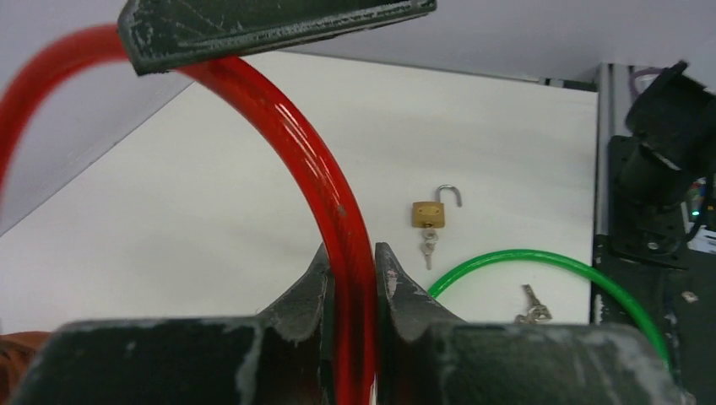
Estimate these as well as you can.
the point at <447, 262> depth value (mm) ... 394
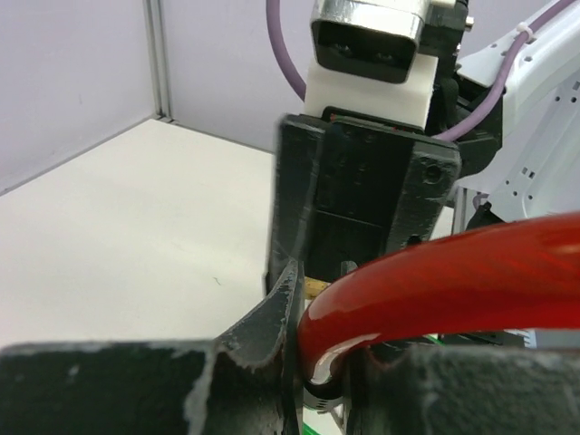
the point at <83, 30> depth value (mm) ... 741
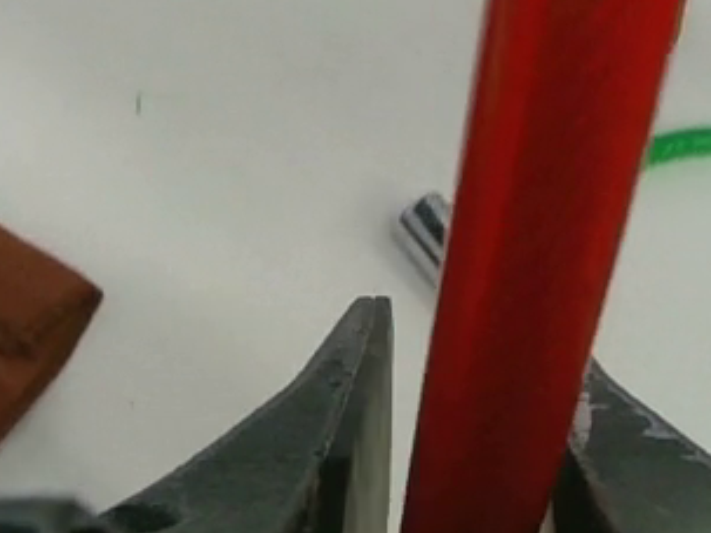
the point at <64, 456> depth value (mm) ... 328
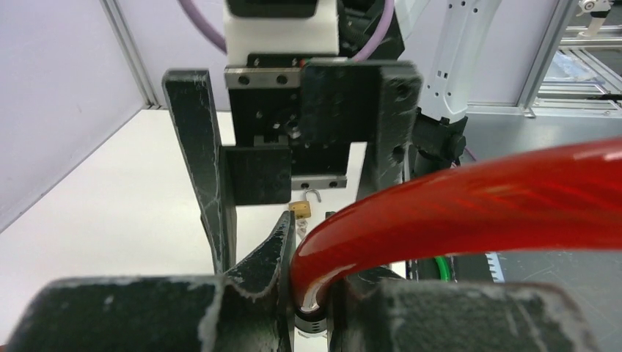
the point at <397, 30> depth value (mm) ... 275
